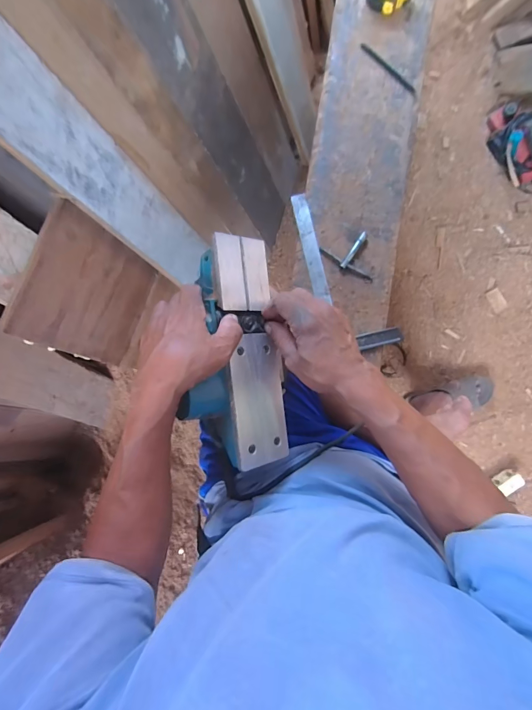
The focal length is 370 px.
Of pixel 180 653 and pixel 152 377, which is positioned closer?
pixel 180 653

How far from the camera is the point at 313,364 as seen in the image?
39.6 cm

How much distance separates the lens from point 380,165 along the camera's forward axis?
0.671 meters

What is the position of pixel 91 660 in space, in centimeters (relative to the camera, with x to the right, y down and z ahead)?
(-12.4, 21.7, 26.0)

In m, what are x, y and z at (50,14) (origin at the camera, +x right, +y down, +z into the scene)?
(-0.278, -0.438, 0.471)

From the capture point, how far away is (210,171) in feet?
2.670

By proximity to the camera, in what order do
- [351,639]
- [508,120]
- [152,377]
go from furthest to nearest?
1. [508,120]
2. [152,377]
3. [351,639]

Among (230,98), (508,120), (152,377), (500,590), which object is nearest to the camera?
(500,590)

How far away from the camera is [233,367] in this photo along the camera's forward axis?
0.420 meters

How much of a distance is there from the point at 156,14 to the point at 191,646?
2.794 feet

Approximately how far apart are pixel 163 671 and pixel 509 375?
128.6 cm

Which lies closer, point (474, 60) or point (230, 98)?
point (230, 98)

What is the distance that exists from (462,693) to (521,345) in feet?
4.166

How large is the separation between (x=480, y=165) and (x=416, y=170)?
22.5 cm

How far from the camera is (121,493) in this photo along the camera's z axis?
14.08 inches

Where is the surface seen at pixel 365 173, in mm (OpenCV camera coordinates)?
(184, -333, 673)

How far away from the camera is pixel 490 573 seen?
0.289 meters

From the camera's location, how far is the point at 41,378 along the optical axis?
72.9 centimetres

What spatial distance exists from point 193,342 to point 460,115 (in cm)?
142.9

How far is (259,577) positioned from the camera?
30.4 centimetres

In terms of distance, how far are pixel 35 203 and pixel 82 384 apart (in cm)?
40.1

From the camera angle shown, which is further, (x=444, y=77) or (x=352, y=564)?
(x=444, y=77)

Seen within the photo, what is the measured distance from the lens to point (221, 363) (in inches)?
15.08
